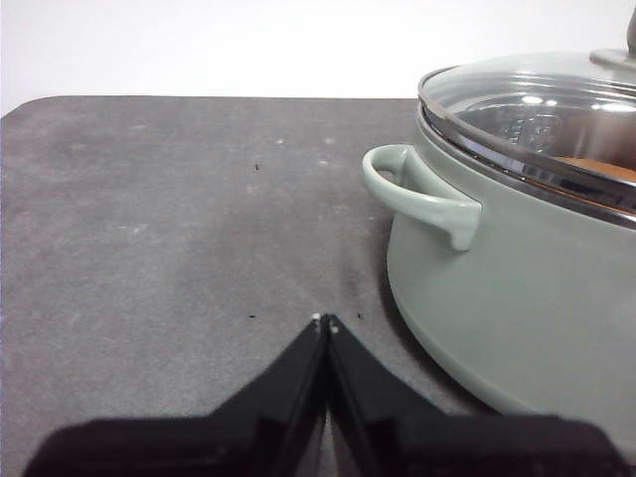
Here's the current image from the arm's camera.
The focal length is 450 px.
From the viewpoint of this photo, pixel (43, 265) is 34.2 centimeters away.
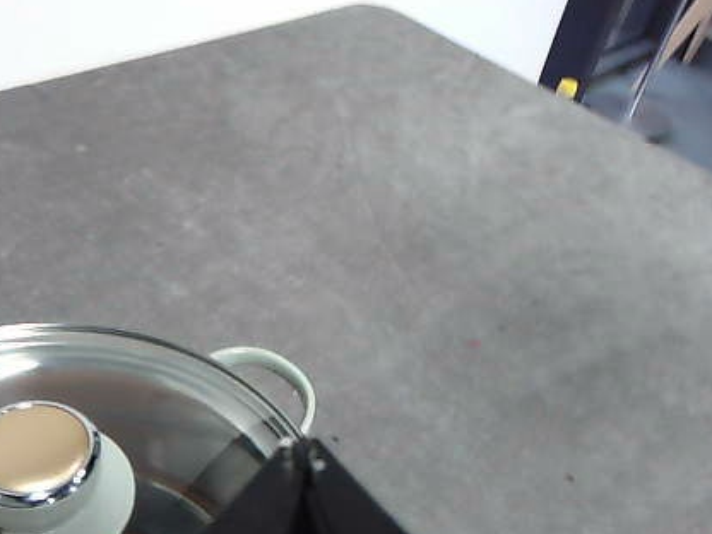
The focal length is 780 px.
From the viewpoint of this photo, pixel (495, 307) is 65.3 centimeters away.
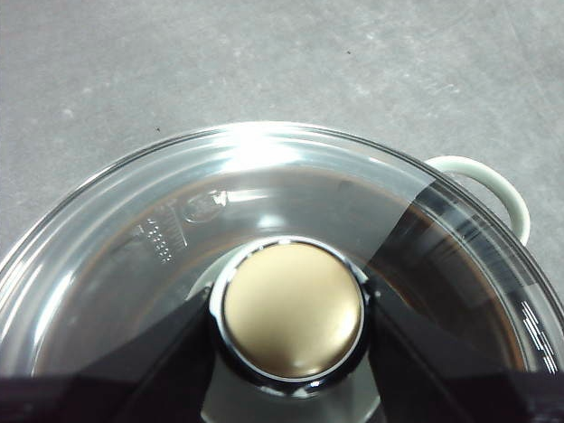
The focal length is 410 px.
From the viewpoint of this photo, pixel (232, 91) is 41.1 centimeters away.
